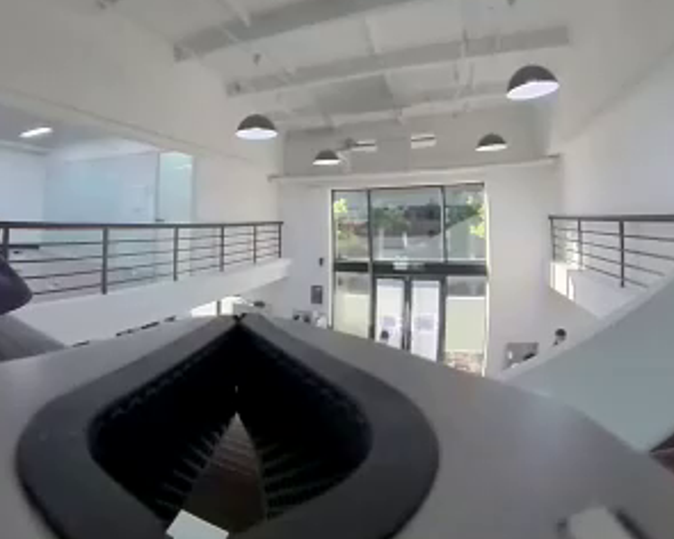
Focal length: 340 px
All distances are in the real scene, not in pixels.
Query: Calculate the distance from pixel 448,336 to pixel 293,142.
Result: I'd say 4.61m.
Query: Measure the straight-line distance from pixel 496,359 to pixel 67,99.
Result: That's roughly 7.39m.
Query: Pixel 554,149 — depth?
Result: About 5.16m.
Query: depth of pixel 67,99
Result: About 2.27m.
